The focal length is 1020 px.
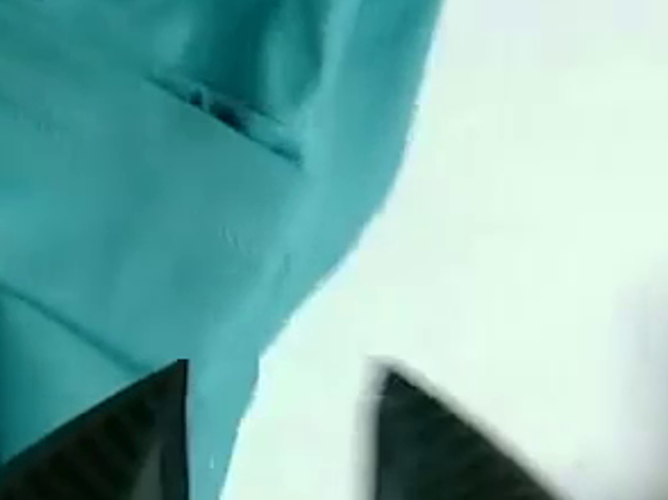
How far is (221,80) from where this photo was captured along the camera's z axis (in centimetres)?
20.2

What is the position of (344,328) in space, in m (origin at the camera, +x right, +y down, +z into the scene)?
(0.002, 0.017, 0.216)

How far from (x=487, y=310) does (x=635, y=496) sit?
5.3cm

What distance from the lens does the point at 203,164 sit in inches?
7.81

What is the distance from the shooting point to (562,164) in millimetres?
229

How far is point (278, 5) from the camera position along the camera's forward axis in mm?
202

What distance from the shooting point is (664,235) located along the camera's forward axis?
235 mm

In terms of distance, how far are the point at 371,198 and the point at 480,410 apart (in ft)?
0.169

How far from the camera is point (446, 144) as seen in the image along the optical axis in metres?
0.223

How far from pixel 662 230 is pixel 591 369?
3.5 centimetres

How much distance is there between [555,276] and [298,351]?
0.060m

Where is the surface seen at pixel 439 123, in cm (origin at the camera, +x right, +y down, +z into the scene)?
(2.3, -2.7, 22.3)

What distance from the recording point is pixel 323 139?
207mm

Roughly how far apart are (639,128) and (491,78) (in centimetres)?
3.6

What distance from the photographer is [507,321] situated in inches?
8.86

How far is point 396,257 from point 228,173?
4.3 centimetres

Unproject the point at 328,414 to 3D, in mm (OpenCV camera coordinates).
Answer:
(-1, 35, 215)

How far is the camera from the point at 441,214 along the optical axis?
222mm
